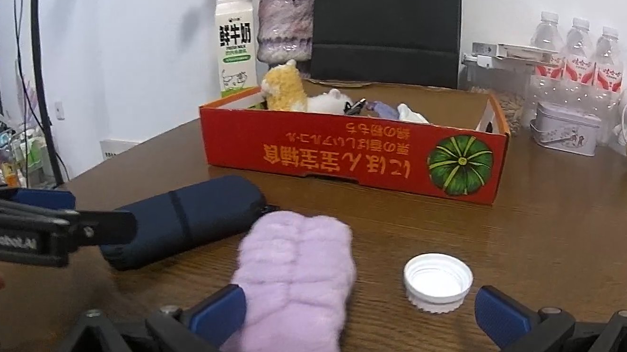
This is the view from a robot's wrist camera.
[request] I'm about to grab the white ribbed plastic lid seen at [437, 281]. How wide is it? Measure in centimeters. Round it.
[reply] approximately 4 cm
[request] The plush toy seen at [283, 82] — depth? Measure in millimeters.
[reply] approximately 435 mm
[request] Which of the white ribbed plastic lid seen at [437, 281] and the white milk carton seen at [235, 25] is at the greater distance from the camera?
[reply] the white milk carton
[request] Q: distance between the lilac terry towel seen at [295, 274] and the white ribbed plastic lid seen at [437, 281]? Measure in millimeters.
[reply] approximately 86 mm
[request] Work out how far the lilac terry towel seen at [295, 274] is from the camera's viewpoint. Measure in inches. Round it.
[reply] approximately 6 in
